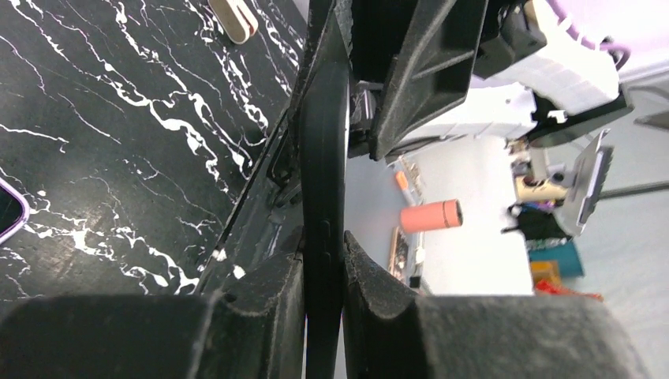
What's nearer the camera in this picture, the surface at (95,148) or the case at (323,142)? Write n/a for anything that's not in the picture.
That's the case at (323,142).
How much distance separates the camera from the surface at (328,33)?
Maybe 14.5 cm.
